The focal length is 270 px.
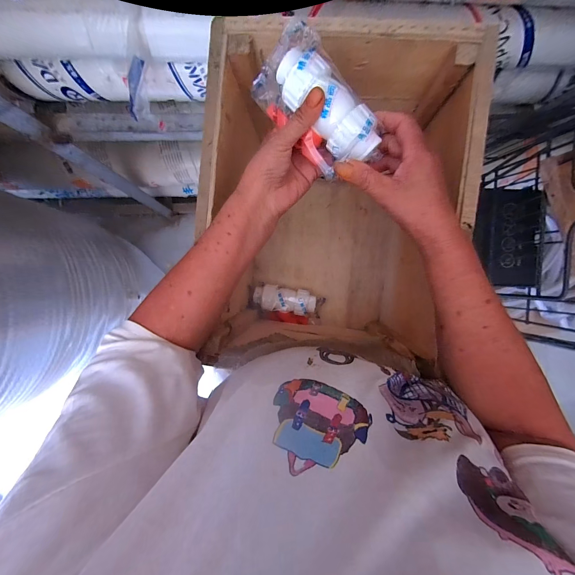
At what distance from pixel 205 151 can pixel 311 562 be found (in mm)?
357

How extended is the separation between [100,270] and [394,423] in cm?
84.0

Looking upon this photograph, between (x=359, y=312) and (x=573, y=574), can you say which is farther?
(x=359, y=312)

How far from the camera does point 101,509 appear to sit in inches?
5.19

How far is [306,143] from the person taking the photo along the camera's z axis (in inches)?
11.09

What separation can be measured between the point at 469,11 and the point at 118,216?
1325mm

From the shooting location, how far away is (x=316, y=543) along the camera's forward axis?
0.397ft

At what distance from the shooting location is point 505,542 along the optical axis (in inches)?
5.42

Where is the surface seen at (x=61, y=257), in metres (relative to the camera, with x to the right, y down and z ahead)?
(-0.526, -0.069, 0.625)

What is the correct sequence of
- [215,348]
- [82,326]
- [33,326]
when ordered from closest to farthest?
1. [215,348]
2. [33,326]
3. [82,326]

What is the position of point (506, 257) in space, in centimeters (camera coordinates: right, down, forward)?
(51.7, -7.2, 63.6)

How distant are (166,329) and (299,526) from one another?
7.75 inches

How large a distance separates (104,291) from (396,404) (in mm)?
818

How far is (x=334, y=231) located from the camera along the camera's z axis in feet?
1.812

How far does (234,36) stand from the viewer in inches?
12.01

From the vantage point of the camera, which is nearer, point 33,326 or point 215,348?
point 215,348

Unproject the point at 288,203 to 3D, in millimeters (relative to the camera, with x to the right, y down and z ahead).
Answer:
(2, -93, 300)

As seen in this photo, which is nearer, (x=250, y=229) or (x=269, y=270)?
(x=250, y=229)

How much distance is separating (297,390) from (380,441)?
0.216 feet

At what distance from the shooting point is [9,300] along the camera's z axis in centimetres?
49.2

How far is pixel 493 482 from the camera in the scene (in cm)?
17.6

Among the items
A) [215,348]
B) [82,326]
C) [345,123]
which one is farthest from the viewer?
[82,326]

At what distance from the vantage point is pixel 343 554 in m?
0.118
